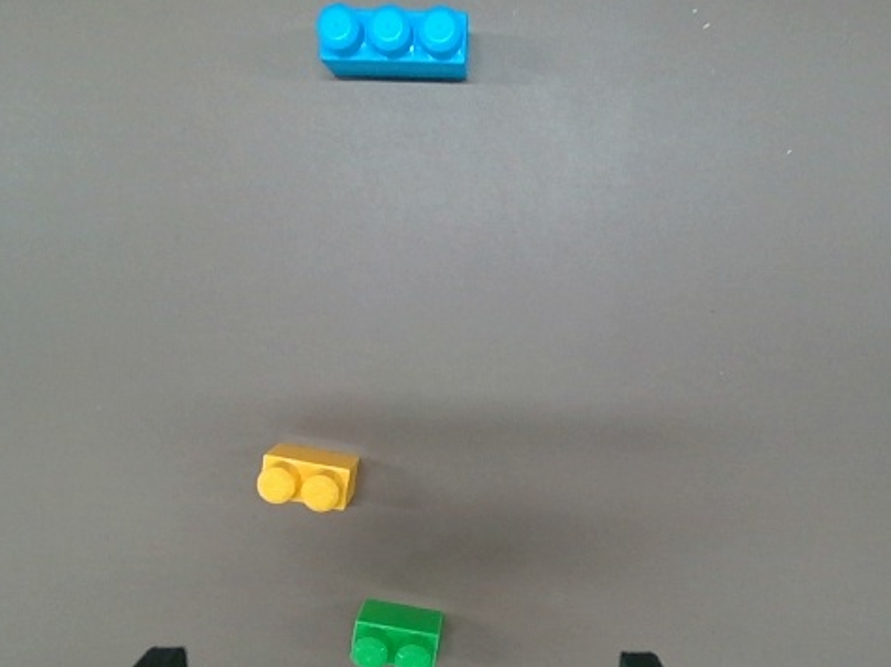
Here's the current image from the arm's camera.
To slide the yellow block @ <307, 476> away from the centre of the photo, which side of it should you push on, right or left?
right
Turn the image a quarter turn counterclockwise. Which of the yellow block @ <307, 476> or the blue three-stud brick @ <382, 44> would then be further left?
the blue three-stud brick
